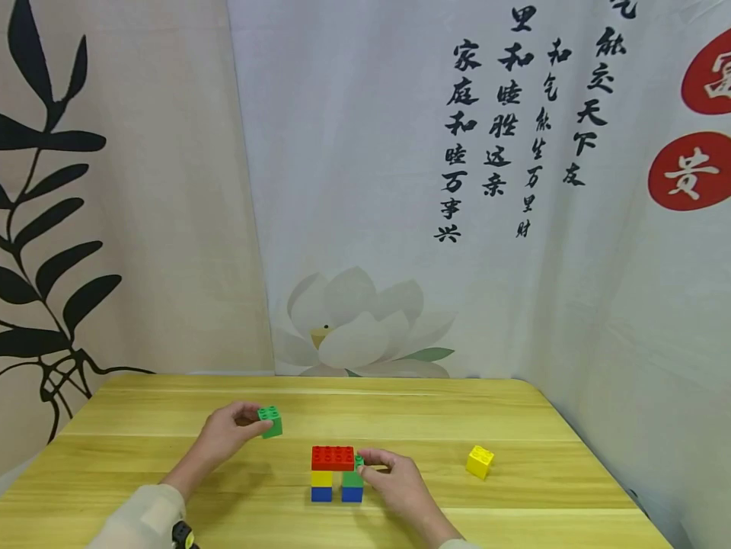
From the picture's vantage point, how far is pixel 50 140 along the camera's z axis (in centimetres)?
53.7

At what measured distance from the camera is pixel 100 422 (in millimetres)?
650

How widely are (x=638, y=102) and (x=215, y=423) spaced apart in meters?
0.81

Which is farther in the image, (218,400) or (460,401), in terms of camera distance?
(460,401)

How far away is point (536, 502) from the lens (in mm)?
608

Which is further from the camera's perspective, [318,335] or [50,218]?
[318,335]

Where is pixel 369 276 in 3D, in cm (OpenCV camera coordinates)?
(0.6, 0.4, 75.0)

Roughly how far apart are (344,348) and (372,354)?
67 millimetres

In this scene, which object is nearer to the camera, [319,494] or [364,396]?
[319,494]

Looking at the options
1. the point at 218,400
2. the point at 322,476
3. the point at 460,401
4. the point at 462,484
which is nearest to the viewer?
the point at 322,476

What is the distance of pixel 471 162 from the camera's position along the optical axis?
668mm

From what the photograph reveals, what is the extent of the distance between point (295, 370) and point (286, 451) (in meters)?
0.22

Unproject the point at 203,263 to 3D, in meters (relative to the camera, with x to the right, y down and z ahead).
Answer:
(-0.319, -0.025, 0.687)

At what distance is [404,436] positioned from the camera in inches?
27.95

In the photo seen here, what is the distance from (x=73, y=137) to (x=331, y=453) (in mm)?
688

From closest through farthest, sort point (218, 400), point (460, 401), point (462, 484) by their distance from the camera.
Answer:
point (462, 484), point (218, 400), point (460, 401)

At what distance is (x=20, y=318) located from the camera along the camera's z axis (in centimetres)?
52.9

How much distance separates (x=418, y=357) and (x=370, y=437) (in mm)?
234

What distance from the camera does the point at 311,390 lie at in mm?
800

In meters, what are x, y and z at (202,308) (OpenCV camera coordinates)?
(-0.345, 0.079, 0.736)

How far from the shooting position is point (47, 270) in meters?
0.59

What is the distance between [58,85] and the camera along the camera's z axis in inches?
20.45

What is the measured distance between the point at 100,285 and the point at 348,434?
587 mm
